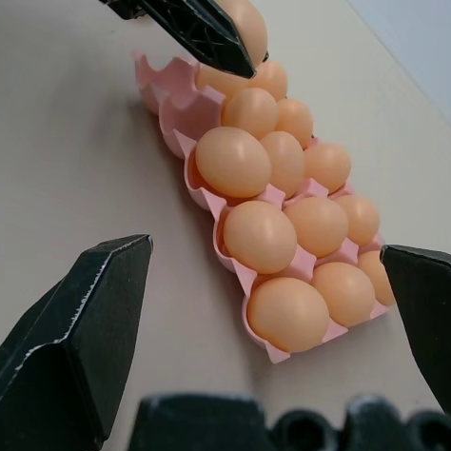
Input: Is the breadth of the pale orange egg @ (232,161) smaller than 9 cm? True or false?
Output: true
